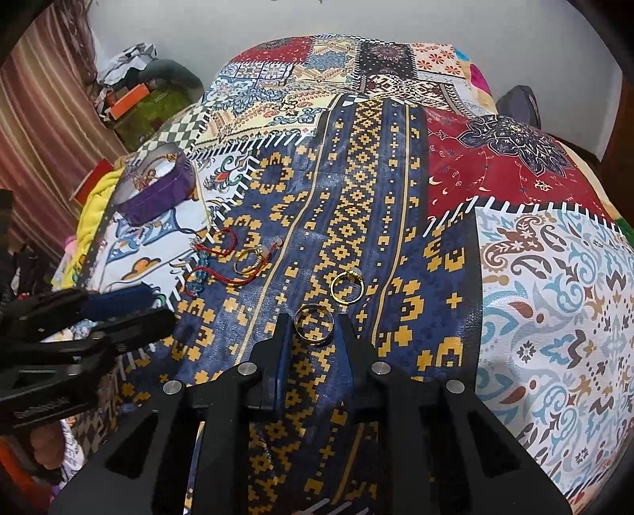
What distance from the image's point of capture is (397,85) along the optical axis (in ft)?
1.31

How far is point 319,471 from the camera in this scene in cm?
7.6

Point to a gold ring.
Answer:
(247, 261)

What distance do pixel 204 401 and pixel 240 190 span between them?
0.591 ft

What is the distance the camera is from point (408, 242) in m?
0.14

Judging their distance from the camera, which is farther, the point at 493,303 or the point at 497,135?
the point at 497,135

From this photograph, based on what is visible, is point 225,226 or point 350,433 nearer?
point 350,433

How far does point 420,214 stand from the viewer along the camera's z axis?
0.473 ft

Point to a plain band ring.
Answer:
[314,322]

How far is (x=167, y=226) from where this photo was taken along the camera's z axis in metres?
0.20

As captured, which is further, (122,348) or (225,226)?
(225,226)

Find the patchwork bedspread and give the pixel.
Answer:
(535, 317)

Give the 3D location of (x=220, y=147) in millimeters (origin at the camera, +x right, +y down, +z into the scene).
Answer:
(-98, -126, 238)

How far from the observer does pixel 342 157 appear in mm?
185

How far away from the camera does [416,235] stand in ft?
0.44

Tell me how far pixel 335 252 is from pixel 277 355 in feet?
0.26

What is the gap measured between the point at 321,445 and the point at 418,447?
59mm

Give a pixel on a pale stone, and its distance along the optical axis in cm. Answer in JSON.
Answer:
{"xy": [356, 271], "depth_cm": 14.1}

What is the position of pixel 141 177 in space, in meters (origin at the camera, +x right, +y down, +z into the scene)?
(-0.191, -0.096, 0.219)

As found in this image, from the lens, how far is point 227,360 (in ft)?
0.40

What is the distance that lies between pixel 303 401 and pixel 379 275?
7.9 centimetres
